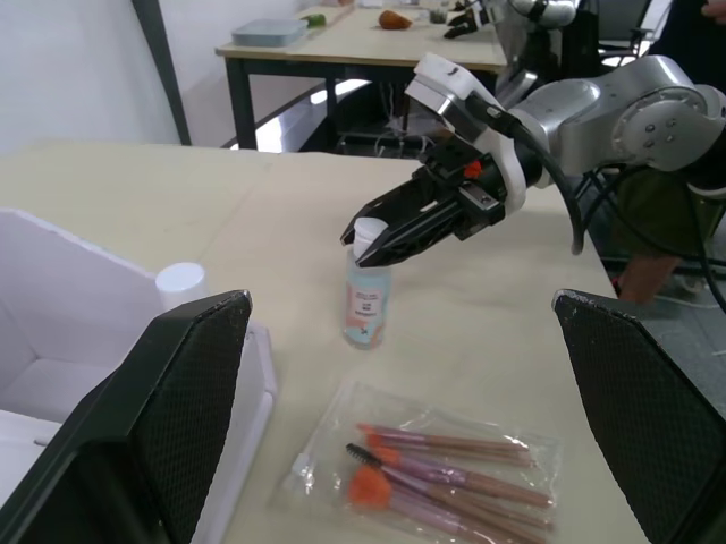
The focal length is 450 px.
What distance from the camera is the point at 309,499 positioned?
0.251 meters

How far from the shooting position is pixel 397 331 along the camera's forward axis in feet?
1.193

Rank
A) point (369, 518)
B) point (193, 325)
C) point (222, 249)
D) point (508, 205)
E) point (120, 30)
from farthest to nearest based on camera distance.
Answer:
point (120, 30)
point (222, 249)
point (508, 205)
point (369, 518)
point (193, 325)

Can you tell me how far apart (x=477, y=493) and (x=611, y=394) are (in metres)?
0.202

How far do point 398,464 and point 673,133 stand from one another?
28.0 centimetres

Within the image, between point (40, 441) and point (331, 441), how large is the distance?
168 mm

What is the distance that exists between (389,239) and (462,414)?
0.411ft

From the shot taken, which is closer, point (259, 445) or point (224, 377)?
point (224, 377)

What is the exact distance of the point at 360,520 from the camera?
0.241 meters

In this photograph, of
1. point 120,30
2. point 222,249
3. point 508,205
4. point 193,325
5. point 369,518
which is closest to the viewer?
point 193,325

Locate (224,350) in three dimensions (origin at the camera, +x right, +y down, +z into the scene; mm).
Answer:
(-26, 15, 84)

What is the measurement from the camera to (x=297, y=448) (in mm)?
277

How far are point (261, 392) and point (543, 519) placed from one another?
0.175m

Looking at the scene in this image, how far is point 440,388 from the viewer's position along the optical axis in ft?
1.034

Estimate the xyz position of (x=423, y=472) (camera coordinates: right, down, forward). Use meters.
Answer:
(0.037, 0.119, 0.260)

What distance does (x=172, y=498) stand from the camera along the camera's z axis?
63 millimetres

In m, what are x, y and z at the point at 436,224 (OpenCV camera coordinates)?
(0.048, -0.028, 0.285)

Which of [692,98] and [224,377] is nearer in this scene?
[224,377]

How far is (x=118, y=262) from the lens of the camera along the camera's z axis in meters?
0.244

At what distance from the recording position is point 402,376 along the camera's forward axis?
0.325 metres

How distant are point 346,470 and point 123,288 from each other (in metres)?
0.167

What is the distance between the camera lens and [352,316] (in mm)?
326

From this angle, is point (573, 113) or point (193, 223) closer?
point (573, 113)
